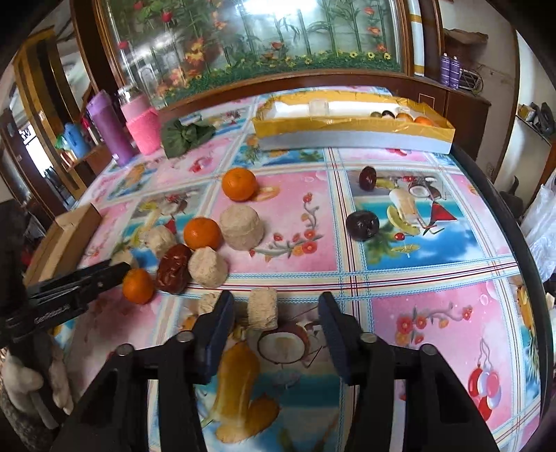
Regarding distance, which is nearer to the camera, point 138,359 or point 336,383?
point 138,359

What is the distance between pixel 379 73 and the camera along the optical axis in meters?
0.815

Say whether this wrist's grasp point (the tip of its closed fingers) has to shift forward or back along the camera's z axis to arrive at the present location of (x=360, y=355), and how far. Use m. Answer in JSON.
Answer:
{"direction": "back", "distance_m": 0.061}

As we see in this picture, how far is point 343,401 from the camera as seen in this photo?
0.307 ft

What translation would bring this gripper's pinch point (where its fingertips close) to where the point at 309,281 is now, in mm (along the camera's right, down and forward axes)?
(24, -6, 21)

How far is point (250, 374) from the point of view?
0.378ft

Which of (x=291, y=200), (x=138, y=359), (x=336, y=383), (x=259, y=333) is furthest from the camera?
(x=291, y=200)

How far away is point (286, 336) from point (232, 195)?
0.143 metres

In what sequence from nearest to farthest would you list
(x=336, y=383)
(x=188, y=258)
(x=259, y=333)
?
(x=336, y=383) < (x=259, y=333) < (x=188, y=258)

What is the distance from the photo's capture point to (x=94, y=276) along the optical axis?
12.9 cm

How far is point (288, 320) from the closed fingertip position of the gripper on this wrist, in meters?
0.020

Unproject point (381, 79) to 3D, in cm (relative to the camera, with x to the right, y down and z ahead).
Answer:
(60.3, -90.6, 83.8)

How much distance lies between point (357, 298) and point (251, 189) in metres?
0.142

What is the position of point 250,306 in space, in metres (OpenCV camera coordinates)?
(-0.015, 0.040, 0.125)

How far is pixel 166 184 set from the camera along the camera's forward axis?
0.287 meters

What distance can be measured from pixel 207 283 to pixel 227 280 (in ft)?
0.057

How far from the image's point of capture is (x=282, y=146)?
0.881 feet

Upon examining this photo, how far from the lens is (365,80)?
2.835 ft

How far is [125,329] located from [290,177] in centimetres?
23.2

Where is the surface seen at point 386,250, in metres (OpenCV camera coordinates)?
(0.088, 0.008, 0.153)

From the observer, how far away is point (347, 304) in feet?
0.439

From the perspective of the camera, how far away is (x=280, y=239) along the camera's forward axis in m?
0.180

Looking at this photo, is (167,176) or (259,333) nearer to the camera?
(259,333)

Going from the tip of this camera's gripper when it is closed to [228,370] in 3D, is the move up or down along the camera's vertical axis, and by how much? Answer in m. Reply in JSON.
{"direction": "down", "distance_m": 0.049}

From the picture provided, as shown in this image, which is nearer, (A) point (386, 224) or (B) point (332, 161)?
(A) point (386, 224)

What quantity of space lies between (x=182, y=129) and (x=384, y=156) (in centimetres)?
35.4

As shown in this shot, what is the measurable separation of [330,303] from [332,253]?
6.6 centimetres
